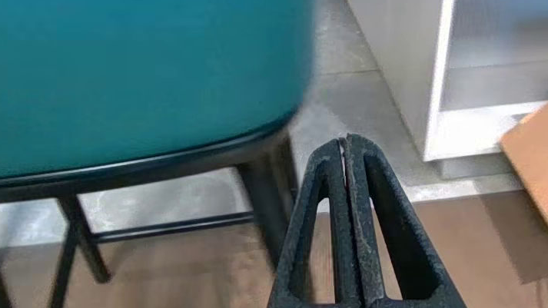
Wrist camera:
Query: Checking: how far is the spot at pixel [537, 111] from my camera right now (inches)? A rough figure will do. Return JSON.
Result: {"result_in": 37}
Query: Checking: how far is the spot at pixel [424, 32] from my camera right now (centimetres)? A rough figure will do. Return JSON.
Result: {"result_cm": 93}
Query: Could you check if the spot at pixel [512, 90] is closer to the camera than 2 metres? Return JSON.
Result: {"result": true}
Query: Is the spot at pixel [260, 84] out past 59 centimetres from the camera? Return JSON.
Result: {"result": false}
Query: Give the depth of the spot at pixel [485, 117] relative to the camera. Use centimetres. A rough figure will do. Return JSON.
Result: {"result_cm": 108}
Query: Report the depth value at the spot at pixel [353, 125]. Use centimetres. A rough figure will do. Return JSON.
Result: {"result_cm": 130}
